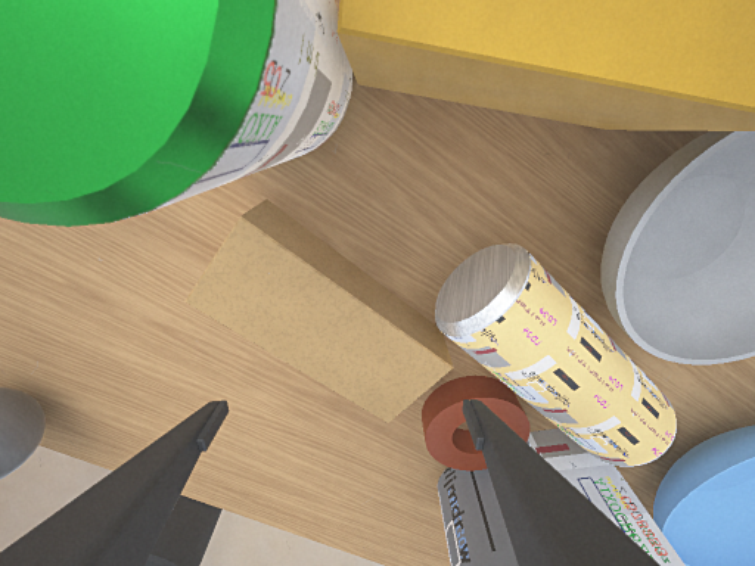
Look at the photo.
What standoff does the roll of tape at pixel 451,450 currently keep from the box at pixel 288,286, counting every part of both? About 3.0 centimeters.
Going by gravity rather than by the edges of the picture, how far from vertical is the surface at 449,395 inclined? About 0 degrees.
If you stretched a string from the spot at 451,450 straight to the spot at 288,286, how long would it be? About 15.4 centimeters.
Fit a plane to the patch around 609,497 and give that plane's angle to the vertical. About 0 degrees.
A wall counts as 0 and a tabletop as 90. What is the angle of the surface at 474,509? About 0 degrees.
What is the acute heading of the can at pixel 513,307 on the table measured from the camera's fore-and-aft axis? About 47 degrees.
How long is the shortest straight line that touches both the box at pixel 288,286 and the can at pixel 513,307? About 0.9 centimeters.
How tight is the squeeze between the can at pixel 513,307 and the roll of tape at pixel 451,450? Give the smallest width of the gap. About 1.1 centimeters.
